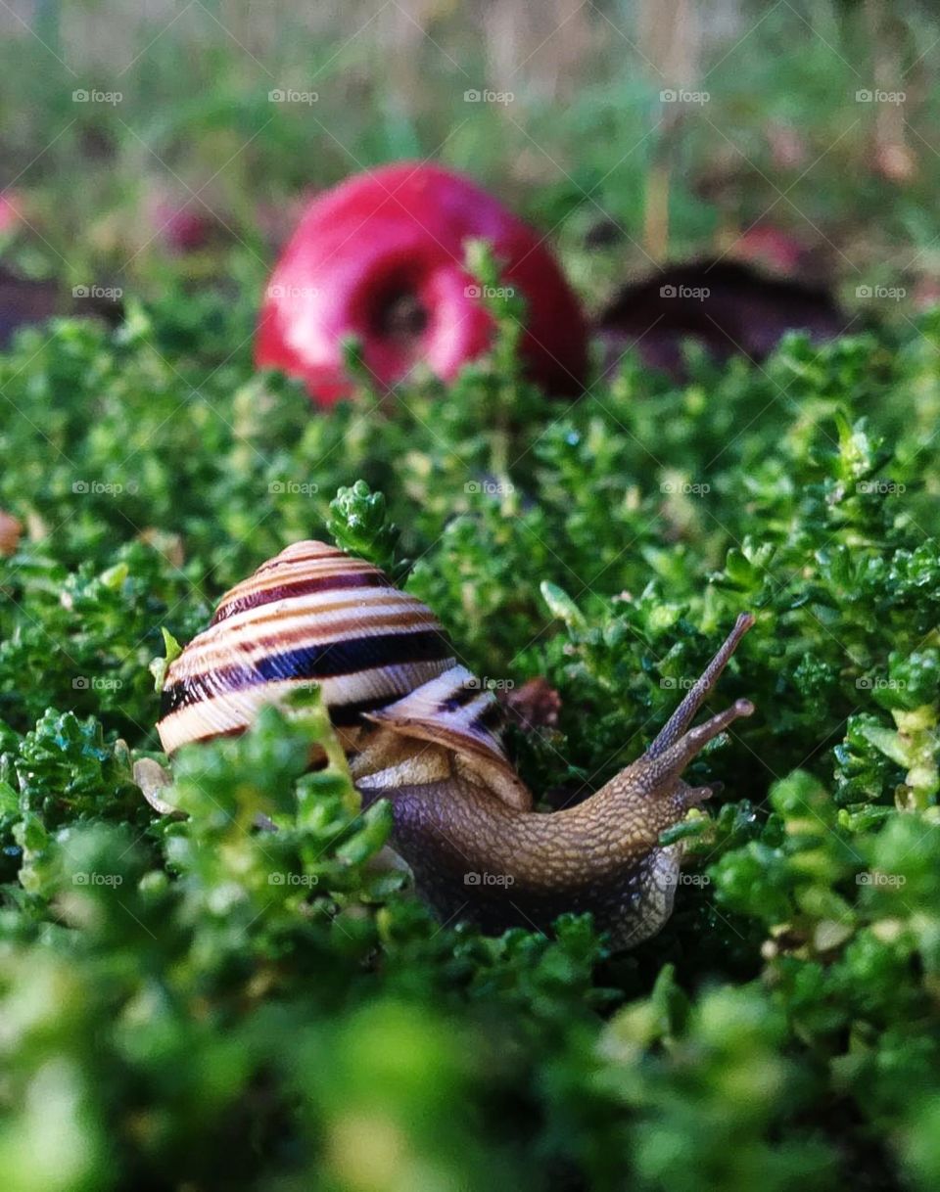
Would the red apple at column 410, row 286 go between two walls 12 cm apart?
yep
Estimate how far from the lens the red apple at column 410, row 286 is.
33.8 cm
